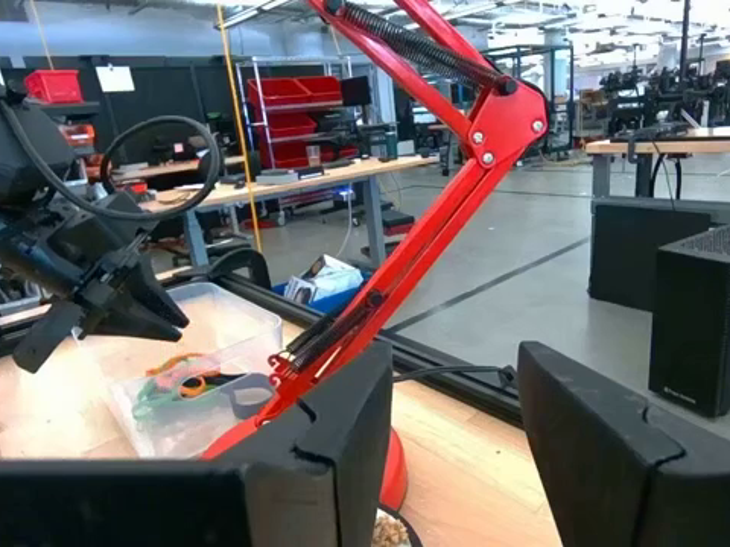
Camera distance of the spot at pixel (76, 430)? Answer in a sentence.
I'd estimate 44.8 cm.
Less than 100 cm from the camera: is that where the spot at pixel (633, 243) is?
No
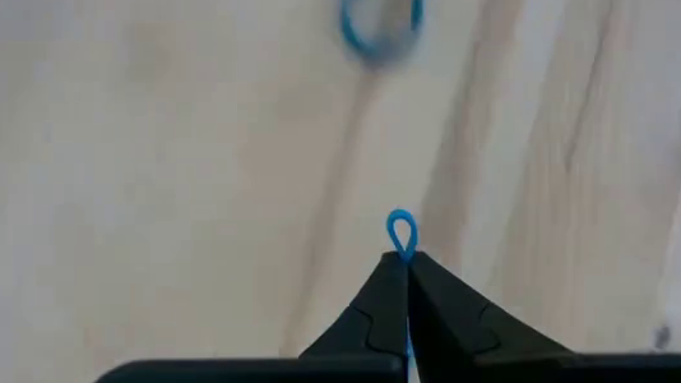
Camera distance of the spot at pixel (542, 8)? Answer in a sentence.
I'd estimate 21.3 cm.
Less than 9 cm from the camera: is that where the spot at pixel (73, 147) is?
No
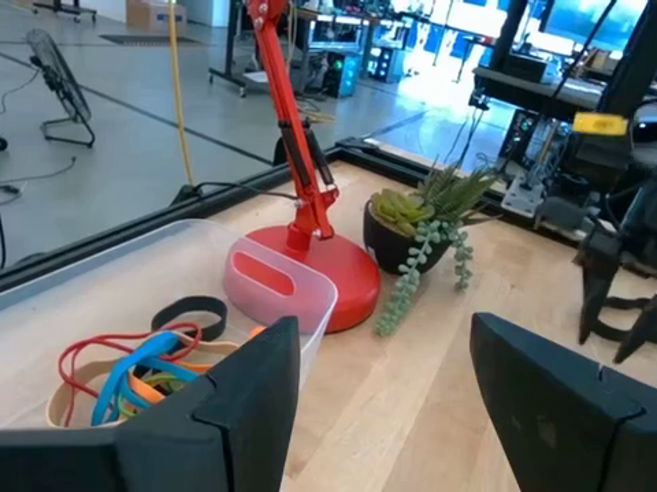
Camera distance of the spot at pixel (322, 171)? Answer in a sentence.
I'd estimate 41.4 cm.
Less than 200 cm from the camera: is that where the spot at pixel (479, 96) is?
Yes
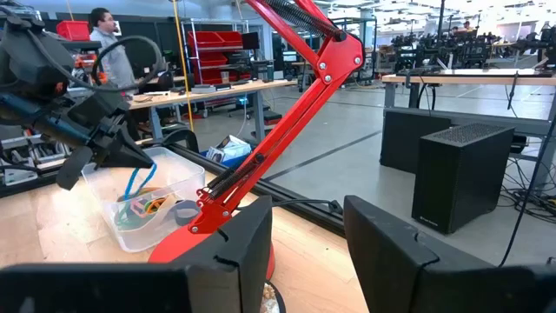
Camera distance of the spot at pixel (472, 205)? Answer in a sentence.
I'd estimate 169.2 cm.
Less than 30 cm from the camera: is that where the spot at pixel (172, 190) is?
No
